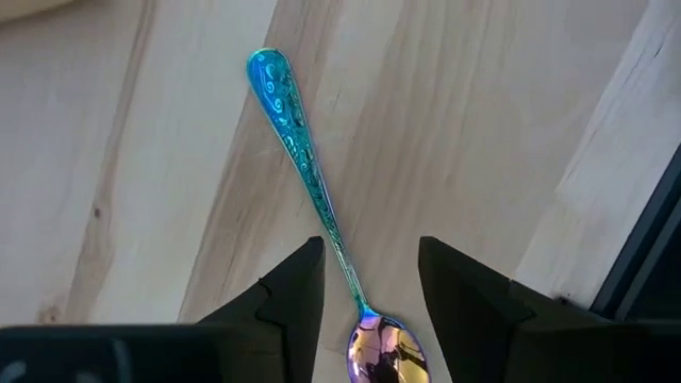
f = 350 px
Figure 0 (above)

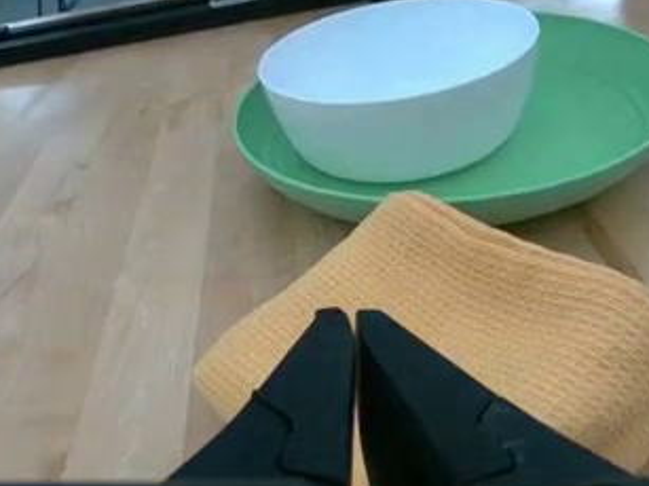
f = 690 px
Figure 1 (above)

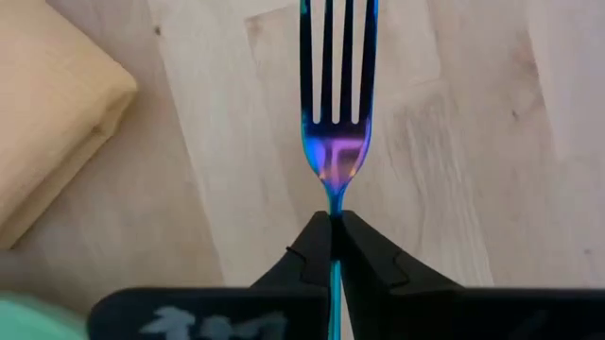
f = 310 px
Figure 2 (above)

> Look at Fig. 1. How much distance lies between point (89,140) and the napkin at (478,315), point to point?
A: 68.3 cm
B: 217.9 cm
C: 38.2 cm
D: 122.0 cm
C: 38.2 cm
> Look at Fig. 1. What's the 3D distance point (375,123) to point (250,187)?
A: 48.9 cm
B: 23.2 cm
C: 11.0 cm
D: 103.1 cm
C: 11.0 cm
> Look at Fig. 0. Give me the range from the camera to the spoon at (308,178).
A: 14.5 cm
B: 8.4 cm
A: 14.5 cm
